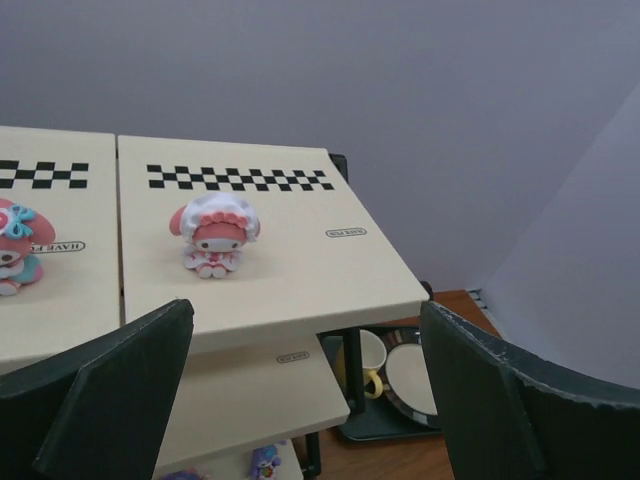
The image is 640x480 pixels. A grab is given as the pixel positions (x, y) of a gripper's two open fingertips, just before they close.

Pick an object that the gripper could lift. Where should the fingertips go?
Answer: [[166, 222], [275, 248]]

